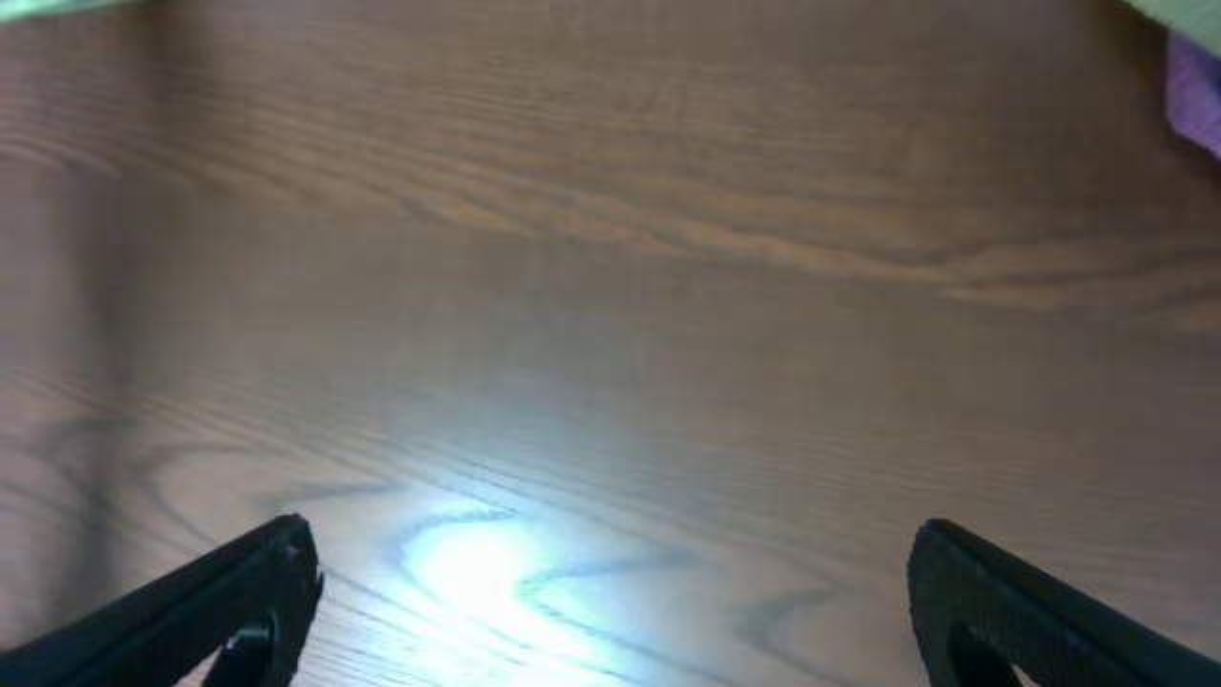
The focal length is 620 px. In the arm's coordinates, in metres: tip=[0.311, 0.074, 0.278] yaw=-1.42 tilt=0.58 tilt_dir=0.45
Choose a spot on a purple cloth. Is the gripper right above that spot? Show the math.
Purple cloth: pixel (1185, 113)
Going straight down, the gripper lands at: (696, 454)
Gap right in the image: about 0.265 m
Gap up in the image: about 0.186 m
Image right, in the arm's axes = (cos(yaw), sin(yaw)) = (cos(-1.42), sin(-1.42)) = (0.150, -0.989)
Image up, in the arm's axes = (-sin(yaw), cos(yaw)) = (0.989, 0.150)
Move = gap right * image right + gap up * image up = 0.265 * (0.150, -0.989) + 0.186 * (0.989, 0.150) = (0.224, -0.234) m
Goal = tip + move = (0.311, 0.074) + (0.224, -0.234) = (0.535, -0.160) m
Distance to move = sqrt(0.224^2 + (-0.234)^2) = 0.324 m
Lined up (within 0.02 m)? 0.324 >= 0.02, so no
